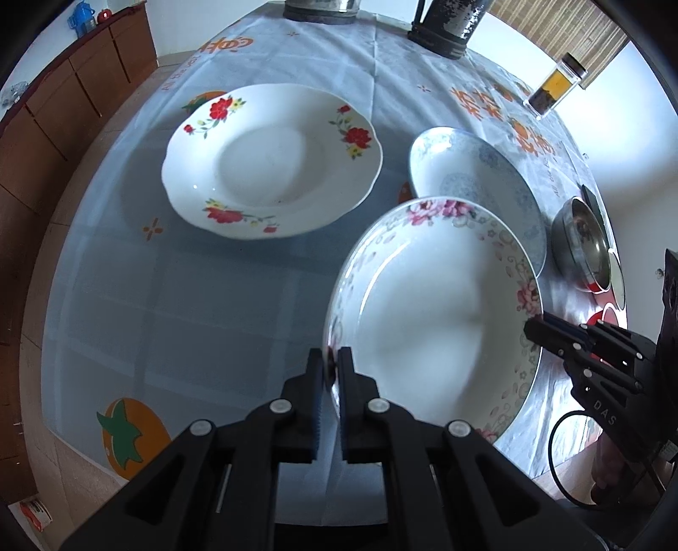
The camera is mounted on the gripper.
depth check: the surface at <430, 198> vs the surface at <387, 130>, which is farther
[A] the surface at <430, 198> [B] the surface at <387, 130>
Answer:
B
Do you think the surface at <345, 81> or the surface at <347, 312> is closer to the camera?
[A] the surface at <347, 312> [B] the surface at <345, 81>
Answer:
A
What's the camera depth reading for the surface at <200, 313>?
[A] 6.6in [B] 4.2in
Answer:
A
Give me the direct distance from the surface at <430, 198> to the surface at <504, 336>.
[A] 4.9in [B] 2.3in [C] 22.2in [D] 10.4in
Answer:
A
Please verify whether the lens is less than 10in from the surface at <504, 336>.
[A] No [B] Yes
Answer:
B
The surface at <232, 282> — depth?
[A] 10.7in [B] 16.5in [C] 25.3in [D] 7.0in
Answer:
D
What is the distance between the surface at <232, 282> and the surface at <200, 313>, measured point to point?
[A] 1.9in [B] 1.3in
Answer:
B
